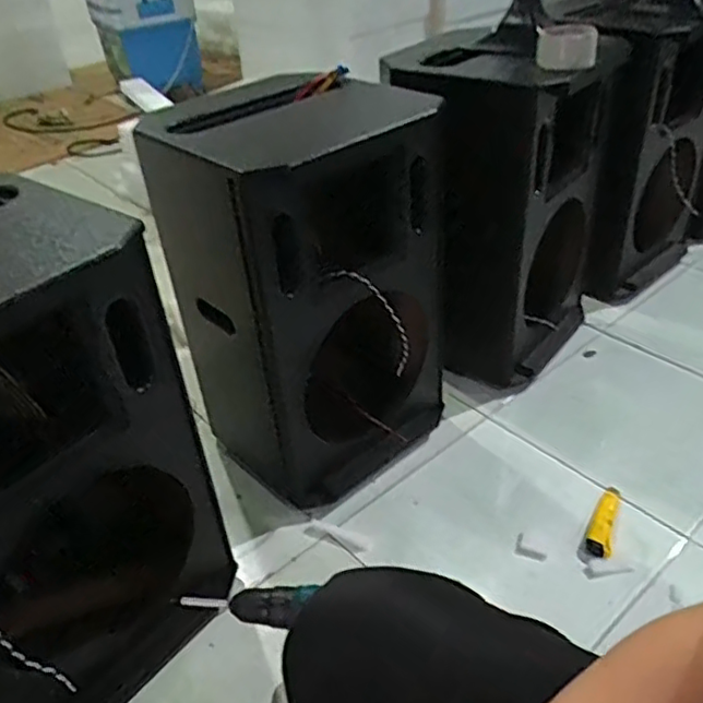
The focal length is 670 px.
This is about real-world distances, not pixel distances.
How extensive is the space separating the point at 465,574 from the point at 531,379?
0.480 m

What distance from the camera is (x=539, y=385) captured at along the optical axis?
1.354 m

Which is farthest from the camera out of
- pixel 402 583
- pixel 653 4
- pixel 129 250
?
pixel 653 4

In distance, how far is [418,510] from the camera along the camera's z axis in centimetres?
112.3

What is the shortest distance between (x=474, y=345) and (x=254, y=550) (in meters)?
0.584

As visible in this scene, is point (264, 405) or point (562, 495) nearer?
point (264, 405)

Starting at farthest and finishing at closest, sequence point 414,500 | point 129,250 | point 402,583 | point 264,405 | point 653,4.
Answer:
point 653,4 > point 414,500 > point 264,405 > point 129,250 > point 402,583

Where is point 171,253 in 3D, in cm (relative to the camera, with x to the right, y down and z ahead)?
(-27.3, -14.9, 102.8)

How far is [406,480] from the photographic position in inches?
45.94

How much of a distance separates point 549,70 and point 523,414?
614mm

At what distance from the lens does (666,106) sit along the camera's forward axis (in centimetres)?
142.3

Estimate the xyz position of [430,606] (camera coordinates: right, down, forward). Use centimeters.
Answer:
(5.6, 18.1, 47.9)

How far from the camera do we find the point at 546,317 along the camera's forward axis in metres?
1.478

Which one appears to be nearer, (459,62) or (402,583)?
(402,583)

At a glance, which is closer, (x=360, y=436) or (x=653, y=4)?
(x=360, y=436)

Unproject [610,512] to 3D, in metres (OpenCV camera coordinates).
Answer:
(0.422, 0.262, 1.099)

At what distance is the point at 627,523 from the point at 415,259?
55.4cm

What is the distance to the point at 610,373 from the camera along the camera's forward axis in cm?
139.3

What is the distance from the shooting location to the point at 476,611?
0.478 m

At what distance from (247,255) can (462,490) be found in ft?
1.869

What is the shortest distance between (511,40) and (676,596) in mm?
888

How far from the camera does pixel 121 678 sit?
0.822 metres

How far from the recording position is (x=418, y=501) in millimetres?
1142
